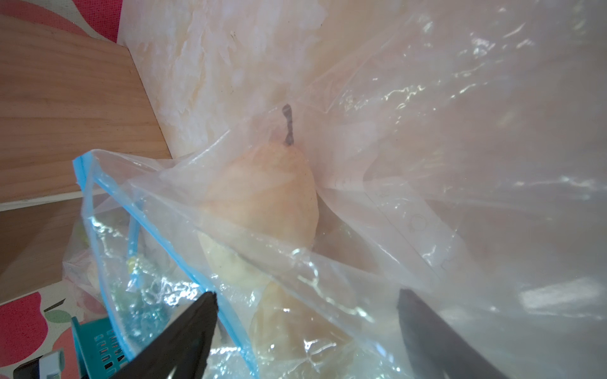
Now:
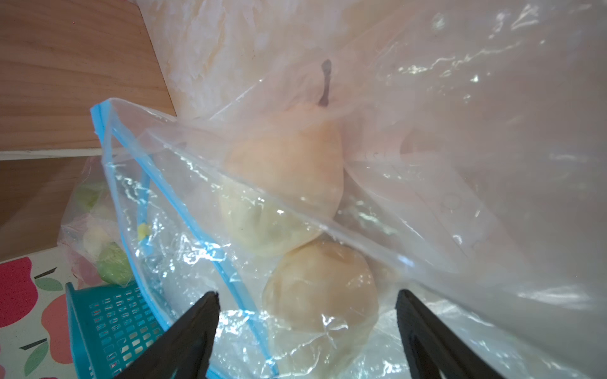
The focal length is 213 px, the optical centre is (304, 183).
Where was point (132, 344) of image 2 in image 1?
hidden
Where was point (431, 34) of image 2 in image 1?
[384, 69]
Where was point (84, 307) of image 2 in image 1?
[89, 340]
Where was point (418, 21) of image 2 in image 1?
[372, 58]
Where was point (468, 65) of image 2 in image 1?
[419, 97]
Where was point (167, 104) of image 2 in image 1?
[158, 137]
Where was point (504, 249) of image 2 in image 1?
[469, 267]
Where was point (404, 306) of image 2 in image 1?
on the gripper
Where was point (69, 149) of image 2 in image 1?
[64, 193]
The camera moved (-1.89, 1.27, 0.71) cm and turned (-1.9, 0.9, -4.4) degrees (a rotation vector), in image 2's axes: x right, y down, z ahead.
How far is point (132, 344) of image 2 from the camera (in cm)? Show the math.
Same point in image 1: hidden, so can't triangulate
Depth by eye: about 29.4 cm
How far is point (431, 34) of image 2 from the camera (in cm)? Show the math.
Same point in image 1: (384, 69)
Lens distortion: small, but non-square pixels can throw off triangulation
Depth by eye: about 11.1 cm
